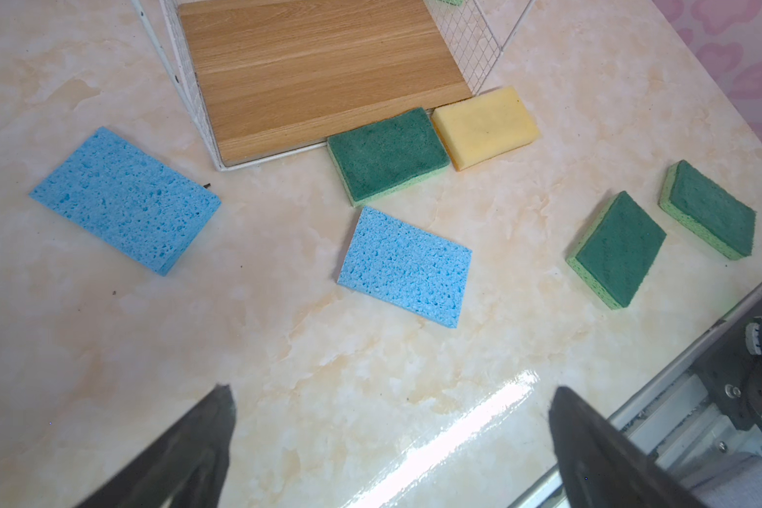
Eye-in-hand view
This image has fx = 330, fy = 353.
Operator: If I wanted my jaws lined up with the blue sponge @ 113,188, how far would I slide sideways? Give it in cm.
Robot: About 23.7 cm left.
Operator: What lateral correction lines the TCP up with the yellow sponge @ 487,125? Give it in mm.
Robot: My estimate is 112 mm right.
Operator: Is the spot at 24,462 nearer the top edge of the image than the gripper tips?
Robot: No.
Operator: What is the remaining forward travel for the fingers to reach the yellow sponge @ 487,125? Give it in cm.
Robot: About 32.3 cm along the axis.
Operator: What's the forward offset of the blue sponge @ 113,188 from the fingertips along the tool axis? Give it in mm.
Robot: The blue sponge @ 113,188: 198 mm.
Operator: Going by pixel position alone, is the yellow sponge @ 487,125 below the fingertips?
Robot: No.
